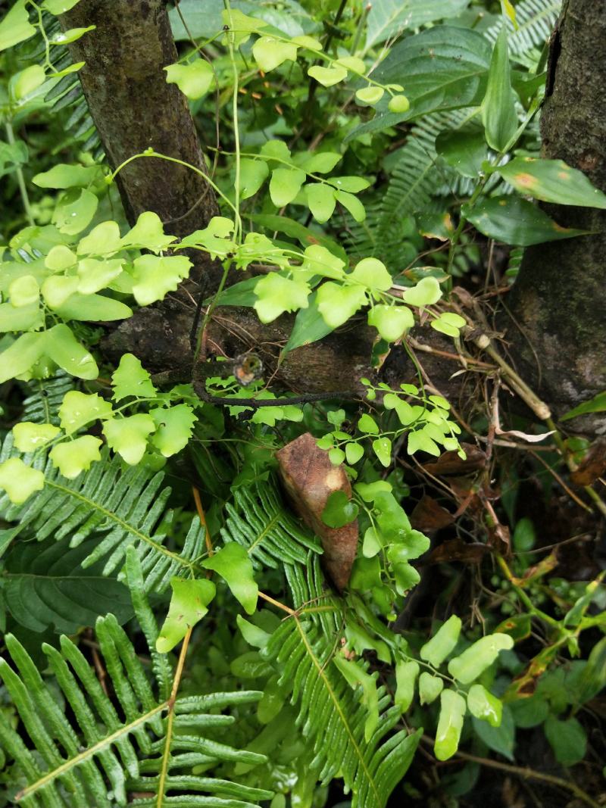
Actual length of the fallen bark piece, please. Roughly is fine. Approximately 9 centimeters.
What's the minimum gripper opening that fits around the fallen bark piece? Roughly is fine. Maybe 4 centimeters.
depth of the fallen bark piece
Roughly is fine. Around 57 centimeters.
